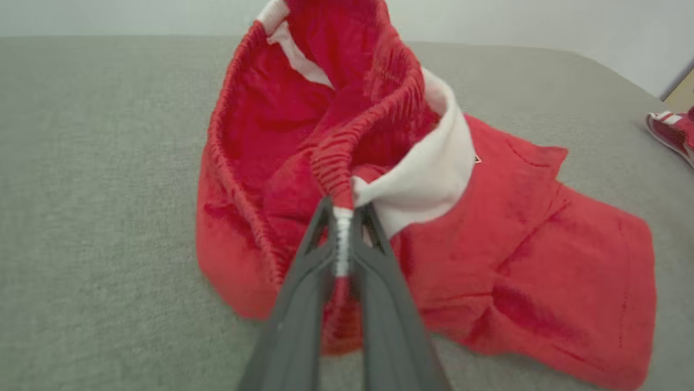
(1) I'd like the distance from the camera to pixel [284, 37]. In cm, please. A rough figure will do. Leave out the unit.
Solution: 16
(2) How far back from the lens is pixel [674, 74]? In cm, please. A rough figure will do. Leave out the unit.
Solution: 102
(3) Of pixel [170, 291] and pixel [532, 15], which lies nearer to the camera?
Solution: pixel [170, 291]
